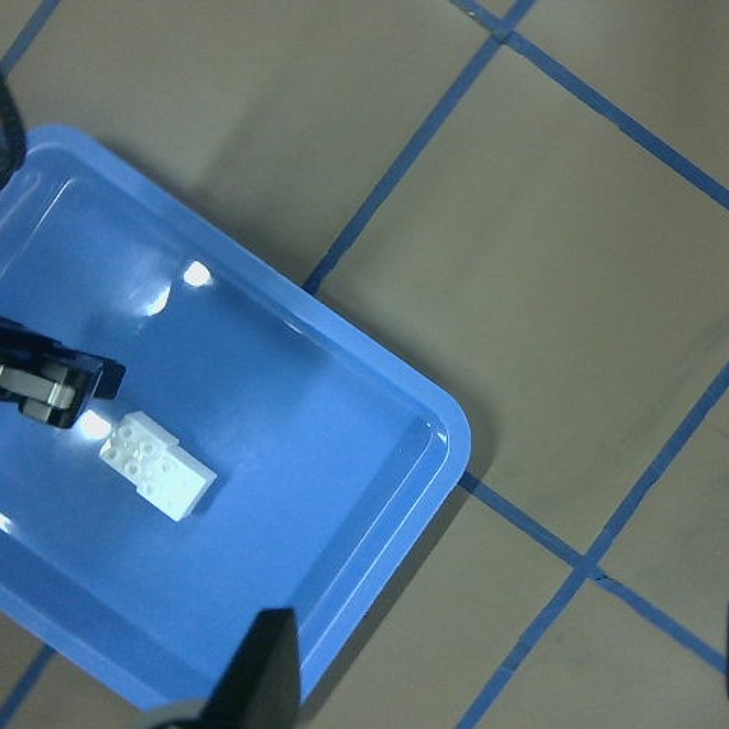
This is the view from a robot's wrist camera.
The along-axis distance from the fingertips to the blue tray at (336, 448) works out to 284 millimetres.
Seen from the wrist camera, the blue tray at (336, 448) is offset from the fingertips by 90 millimetres left.
